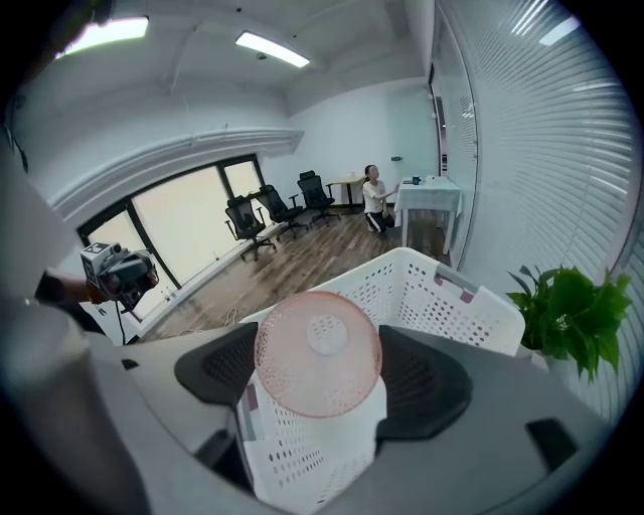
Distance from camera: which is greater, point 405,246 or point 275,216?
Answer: point 275,216
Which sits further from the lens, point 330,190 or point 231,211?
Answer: point 330,190
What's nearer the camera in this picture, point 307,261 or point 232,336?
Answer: point 232,336
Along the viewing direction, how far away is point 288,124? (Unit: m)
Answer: 3.10 meters
